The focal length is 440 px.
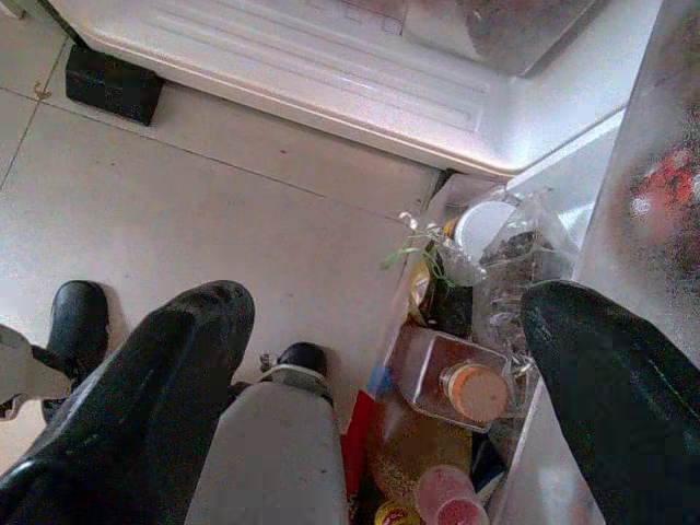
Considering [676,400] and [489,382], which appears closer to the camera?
[676,400]

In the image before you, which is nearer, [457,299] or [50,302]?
[457,299]

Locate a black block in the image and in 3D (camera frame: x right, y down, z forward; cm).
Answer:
[113, 82], at (-32.1, -23.3, 58.7)

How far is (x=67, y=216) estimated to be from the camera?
613 mm

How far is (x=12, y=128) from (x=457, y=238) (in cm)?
62.7

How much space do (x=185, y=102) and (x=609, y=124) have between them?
533mm

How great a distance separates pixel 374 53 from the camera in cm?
55.1

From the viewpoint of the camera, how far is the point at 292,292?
628 millimetres

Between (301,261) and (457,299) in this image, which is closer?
(457,299)

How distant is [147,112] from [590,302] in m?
0.657

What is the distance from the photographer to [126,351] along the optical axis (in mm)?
68

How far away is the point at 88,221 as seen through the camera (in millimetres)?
615

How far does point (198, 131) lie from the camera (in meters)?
0.629

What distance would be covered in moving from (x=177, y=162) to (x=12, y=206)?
233 mm

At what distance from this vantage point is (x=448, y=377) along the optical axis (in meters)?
0.354

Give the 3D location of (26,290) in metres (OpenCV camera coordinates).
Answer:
(-0.450, 0.045, 0.604)

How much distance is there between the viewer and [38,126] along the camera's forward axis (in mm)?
618

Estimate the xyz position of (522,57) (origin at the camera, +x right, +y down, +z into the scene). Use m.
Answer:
(0.195, -0.233, 0.516)
